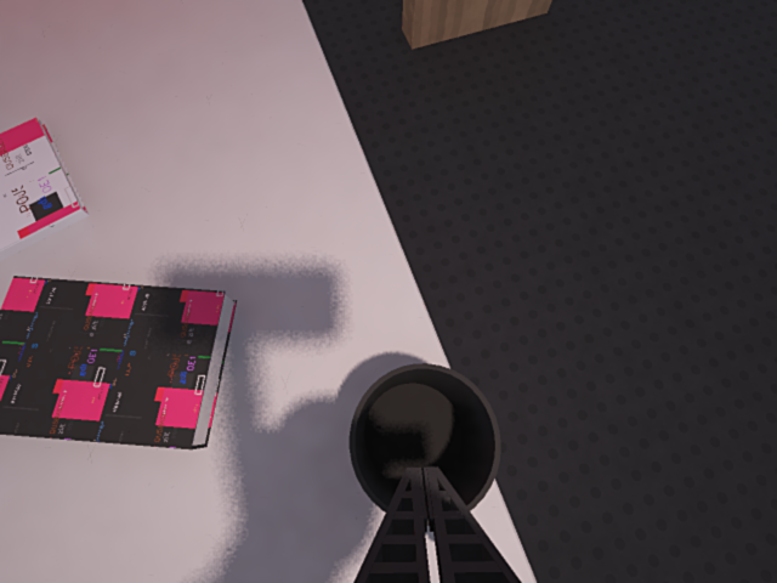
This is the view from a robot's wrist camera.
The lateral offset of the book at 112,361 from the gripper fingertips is 8.7 in to the left.
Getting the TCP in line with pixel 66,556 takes 9.5 in to the left and 6.7 in down.
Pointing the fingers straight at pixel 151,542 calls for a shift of 7.2 in to the left and 6.4 in down.
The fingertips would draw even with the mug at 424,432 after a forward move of 6.3 in.
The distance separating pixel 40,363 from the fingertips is 12.7 in.
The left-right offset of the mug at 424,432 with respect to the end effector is 0.7 in to the right.
